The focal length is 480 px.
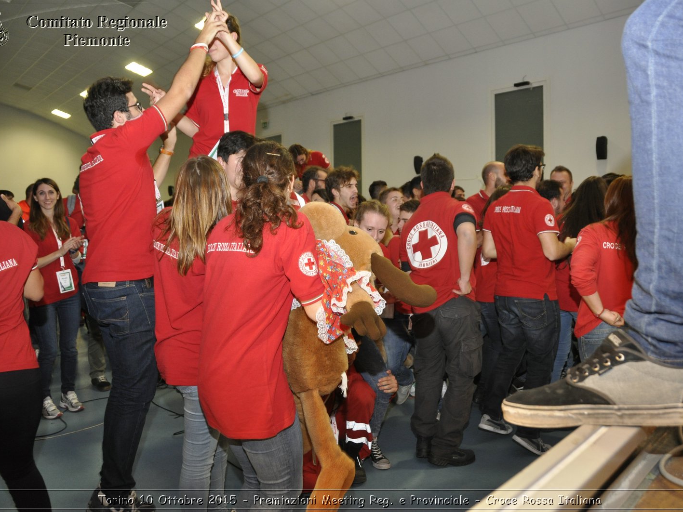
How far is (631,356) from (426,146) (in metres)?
10.4

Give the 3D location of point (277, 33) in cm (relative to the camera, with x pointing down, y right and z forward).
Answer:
(-500, -143, 1083)

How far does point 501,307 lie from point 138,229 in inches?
108

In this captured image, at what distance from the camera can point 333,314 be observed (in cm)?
176

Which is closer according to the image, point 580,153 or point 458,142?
point 580,153

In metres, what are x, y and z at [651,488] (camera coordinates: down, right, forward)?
(0.50, 0.67, 1.02)

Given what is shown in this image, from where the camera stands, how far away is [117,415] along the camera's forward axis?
2410 mm

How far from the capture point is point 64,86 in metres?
15.8

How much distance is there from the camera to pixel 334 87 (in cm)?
1281

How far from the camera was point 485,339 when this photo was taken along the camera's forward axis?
4.62 metres

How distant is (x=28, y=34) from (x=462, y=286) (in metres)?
13.2

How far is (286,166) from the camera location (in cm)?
193

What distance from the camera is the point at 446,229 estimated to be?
11.6 feet

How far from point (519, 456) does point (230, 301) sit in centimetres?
267

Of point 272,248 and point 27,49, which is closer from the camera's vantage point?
point 272,248

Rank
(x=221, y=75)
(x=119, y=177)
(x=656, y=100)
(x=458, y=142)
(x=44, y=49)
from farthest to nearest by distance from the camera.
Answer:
(x=44, y=49) → (x=458, y=142) → (x=221, y=75) → (x=119, y=177) → (x=656, y=100)

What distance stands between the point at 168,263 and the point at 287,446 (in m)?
0.95

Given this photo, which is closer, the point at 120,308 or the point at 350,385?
the point at 120,308

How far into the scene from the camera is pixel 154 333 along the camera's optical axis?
2.43 meters

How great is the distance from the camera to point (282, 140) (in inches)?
572

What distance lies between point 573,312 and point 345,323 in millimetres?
3016

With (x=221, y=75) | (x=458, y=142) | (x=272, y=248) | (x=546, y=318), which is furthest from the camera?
(x=458, y=142)

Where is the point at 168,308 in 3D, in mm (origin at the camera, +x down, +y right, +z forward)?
(234, -777, 2175)
